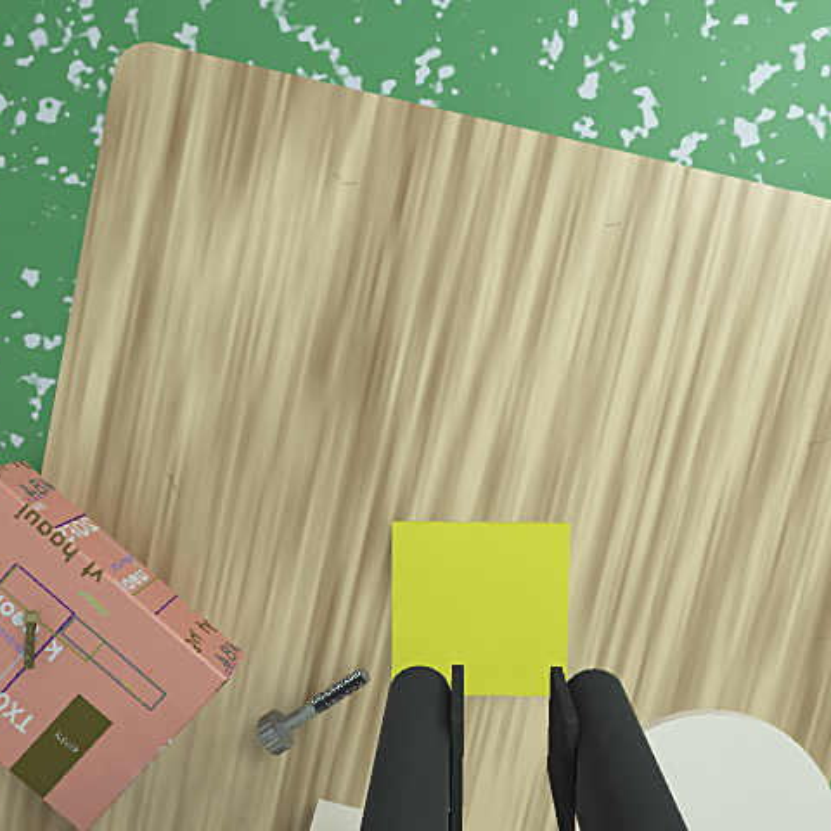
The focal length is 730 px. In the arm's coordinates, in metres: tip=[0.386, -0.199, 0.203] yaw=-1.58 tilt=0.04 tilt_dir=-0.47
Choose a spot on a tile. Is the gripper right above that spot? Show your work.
Tile: pixel (482, 603)
Where the gripper would land: (481, 562)
Error right in the image ≈ 0.000 m
Error up in the image ≈ -0.015 m
Image right, in the arm's axes = (cos(yaw), sin(yaw)) = (cos(-1.58), sin(-1.58)) = (-0.009, -1.000)
Image up, in the arm's axes = (-sin(yaw), cos(yaw)) = (1.000, -0.009)
Move = error right * image right + error up * image up = 0.000 * (-0.009, -1.000) + (-0.015) * (1.000, -0.009) = (-0.015, 0.000) m
Target = tip + move = (0.386, -0.199) + (-0.015, 0.000) = (0.371, -0.199) m
Distance to move = sqrt((-0.015)^2 + 0.000^2) = 0.015 m
Lined up (within 0.02 m)? 0.015 < 0.02, so yes
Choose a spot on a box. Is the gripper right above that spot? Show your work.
Box: pixel (87, 643)
Where the gripper would land: (481, 562)
Error right in the image ≈ -0.130 m
Error up in the image ≈ -0.023 m
Image right, in the arm's axes = (cos(yaw), sin(yaw)) = (cos(-1.58), sin(-1.58)) = (-0.009, -1.000)
Image up, in the arm's axes = (-sin(yaw), cos(yaw)) = (1.000, -0.009)
Move = error right * image right + error up * image up = -0.130 * (-0.009, -1.000) + (-0.023) * (1.000, -0.009) = (-0.022, 0.130) m
Target = tip + move = (0.386, -0.199) + (-0.022, 0.130) = (0.364, -0.069) m
Distance to move = sqrt((-0.022)^2 + 0.130^2) = 0.132 m
Lined up (within 0.02 m)? 0.132 >= 0.02, so no
